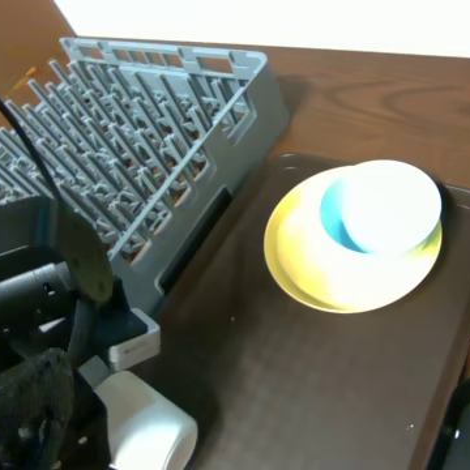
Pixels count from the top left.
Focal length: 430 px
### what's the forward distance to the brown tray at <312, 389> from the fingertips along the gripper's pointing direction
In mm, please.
Approximately 218 millimeters.

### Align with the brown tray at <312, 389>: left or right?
Looks like right.

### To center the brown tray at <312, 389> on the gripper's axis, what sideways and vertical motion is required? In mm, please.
The gripper should go 32 millimeters to the right and 217 millimeters down.

